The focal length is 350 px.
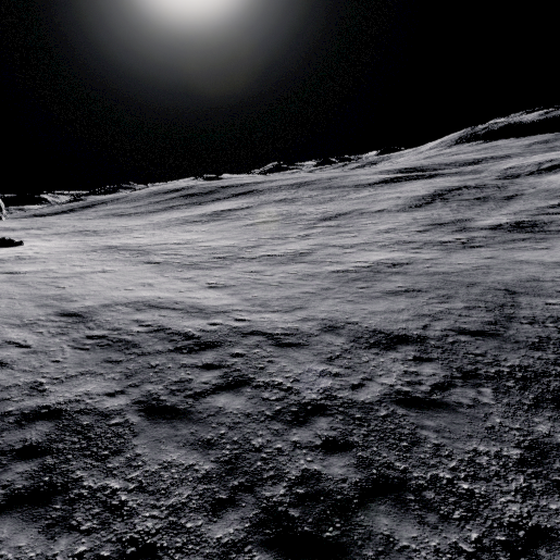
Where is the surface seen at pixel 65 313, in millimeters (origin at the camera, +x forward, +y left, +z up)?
(12672, 7714, -1225)

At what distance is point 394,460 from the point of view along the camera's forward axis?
21.2 feet

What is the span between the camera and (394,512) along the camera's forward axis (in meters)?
5.55

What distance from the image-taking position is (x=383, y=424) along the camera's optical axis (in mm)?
7289

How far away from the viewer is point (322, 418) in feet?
24.6

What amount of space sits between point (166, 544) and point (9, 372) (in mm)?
6722

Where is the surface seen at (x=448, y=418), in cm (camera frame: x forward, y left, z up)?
(740, -366, -300)

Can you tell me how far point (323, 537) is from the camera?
5233 mm

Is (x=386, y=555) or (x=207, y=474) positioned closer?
(x=386, y=555)

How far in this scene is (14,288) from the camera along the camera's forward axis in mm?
15068

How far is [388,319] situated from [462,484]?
6.40 m

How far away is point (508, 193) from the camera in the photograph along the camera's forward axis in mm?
34473

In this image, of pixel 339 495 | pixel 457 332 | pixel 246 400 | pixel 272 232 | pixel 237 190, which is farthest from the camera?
pixel 237 190

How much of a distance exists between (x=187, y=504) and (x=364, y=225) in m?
25.4

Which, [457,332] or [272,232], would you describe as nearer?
[457,332]

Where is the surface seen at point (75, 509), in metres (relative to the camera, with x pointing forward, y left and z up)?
(5.66, 3.34, -3.75)

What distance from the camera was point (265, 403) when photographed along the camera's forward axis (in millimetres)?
7972

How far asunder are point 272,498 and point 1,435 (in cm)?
566

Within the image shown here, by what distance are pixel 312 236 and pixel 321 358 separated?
17.6m

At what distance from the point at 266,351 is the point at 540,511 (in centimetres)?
686

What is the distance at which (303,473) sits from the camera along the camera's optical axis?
20.6 ft

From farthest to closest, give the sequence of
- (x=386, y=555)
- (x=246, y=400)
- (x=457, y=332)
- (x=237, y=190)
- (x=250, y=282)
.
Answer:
(x=237, y=190), (x=250, y=282), (x=457, y=332), (x=246, y=400), (x=386, y=555)

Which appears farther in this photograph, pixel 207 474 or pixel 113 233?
pixel 113 233
